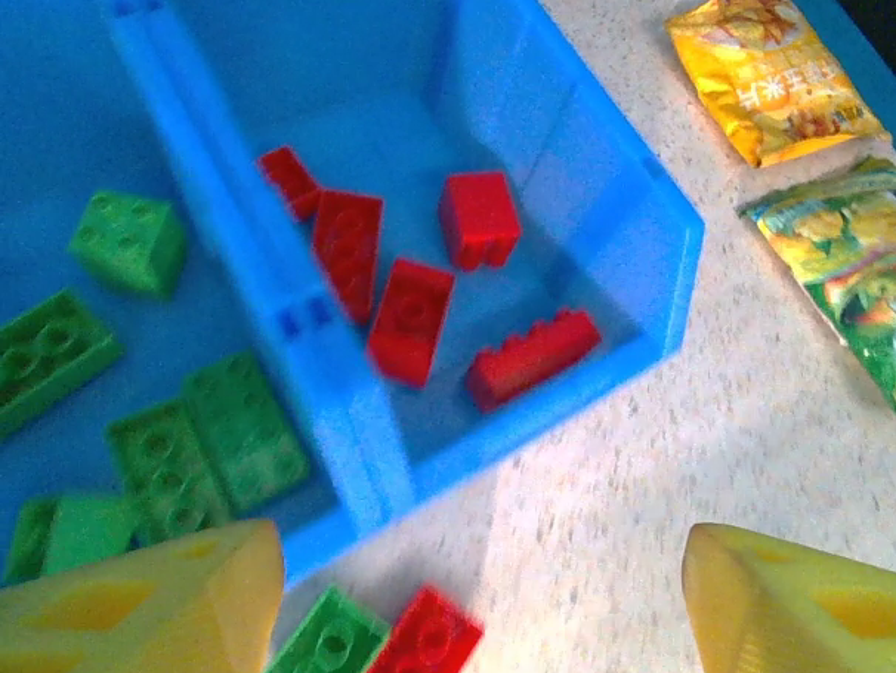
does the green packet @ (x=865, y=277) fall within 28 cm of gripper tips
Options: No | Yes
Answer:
No
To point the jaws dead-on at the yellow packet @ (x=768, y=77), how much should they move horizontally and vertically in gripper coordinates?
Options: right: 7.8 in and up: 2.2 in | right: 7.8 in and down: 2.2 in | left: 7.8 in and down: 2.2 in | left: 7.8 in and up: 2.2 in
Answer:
right: 7.8 in and up: 2.2 in
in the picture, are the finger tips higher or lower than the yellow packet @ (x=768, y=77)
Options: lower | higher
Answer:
lower
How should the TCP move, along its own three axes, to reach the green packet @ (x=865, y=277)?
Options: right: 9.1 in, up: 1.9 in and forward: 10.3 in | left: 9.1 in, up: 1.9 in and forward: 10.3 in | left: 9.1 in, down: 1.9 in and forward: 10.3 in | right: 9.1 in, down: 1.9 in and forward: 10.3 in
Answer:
right: 9.1 in, down: 1.9 in and forward: 10.3 in
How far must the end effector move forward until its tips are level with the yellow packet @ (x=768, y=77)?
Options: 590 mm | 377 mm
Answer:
377 mm
